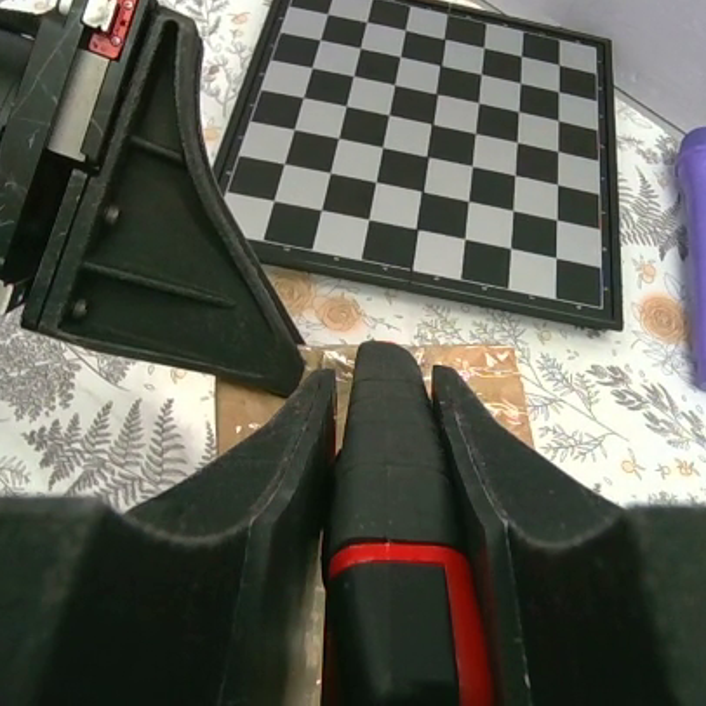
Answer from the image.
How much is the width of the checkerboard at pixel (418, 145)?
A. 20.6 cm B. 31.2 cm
B
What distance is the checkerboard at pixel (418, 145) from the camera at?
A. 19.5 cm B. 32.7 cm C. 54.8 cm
C
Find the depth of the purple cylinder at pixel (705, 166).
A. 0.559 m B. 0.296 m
A
